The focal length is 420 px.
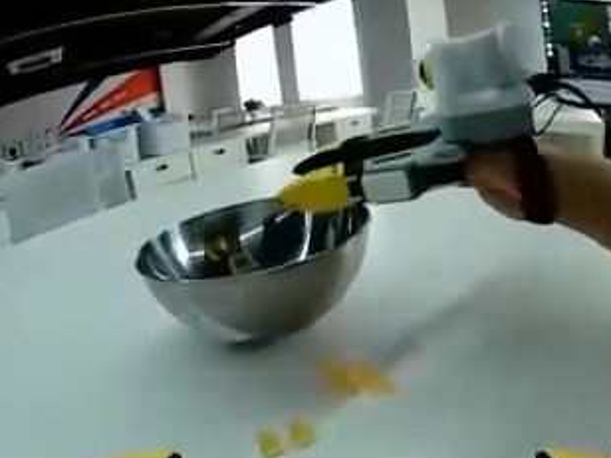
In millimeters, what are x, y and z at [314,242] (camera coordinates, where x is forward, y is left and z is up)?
(408, -9, -13)

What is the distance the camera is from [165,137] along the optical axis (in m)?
2.448

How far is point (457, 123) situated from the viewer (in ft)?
0.811

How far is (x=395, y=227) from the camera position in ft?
1.924

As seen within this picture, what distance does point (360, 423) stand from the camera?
240 millimetres

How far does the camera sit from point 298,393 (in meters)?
0.278

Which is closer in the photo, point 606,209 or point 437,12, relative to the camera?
point 606,209

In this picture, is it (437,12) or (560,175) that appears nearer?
(560,175)

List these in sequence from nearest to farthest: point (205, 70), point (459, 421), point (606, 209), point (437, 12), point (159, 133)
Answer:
point (459, 421) < point (606, 209) < point (159, 133) < point (437, 12) < point (205, 70)

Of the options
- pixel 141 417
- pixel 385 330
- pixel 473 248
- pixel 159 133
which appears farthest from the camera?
pixel 159 133

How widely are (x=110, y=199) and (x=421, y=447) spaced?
1383mm

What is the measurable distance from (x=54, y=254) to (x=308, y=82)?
17.514ft

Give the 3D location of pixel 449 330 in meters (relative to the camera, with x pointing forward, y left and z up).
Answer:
(0.318, -0.115, -0.081)

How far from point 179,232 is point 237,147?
93.39 inches

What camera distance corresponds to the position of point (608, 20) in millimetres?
670

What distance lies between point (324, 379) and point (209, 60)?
6982mm

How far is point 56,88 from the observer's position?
256.22 inches

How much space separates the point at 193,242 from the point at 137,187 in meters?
2.165

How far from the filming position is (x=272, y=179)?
1057mm

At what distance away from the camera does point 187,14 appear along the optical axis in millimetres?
5554

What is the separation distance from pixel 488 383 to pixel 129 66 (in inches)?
297.33

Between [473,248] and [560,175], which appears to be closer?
[560,175]

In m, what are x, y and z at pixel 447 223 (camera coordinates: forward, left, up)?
(0.564, -0.197, 0.010)
